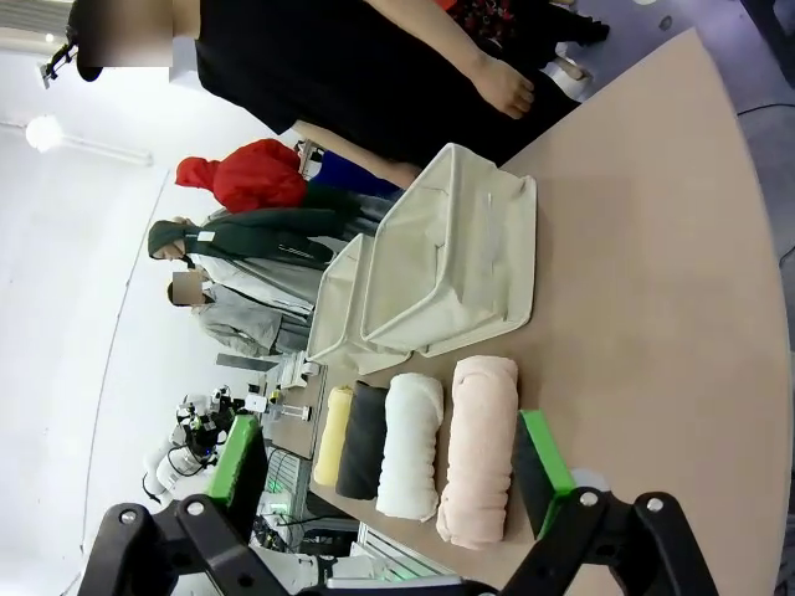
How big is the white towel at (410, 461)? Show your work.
Actual span ≈ 20.5 cm
Edge pixels: (406, 518), (418, 374)
Span in the image = √((418 − 406)² + (518 − 374)²) = 144 px
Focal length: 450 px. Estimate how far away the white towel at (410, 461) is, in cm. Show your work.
Distance = focal length × actual span ÷ span in the image = 450 × 20.5 ÷ 144 = 64.1 cm
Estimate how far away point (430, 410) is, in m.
0.63
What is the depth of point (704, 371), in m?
0.30
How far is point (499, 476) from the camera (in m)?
0.47
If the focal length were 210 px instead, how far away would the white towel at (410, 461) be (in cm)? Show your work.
Distance = focal length × actual span ÷ span in the image = 210 × 20.5 ÷ 144 = 29.9 cm
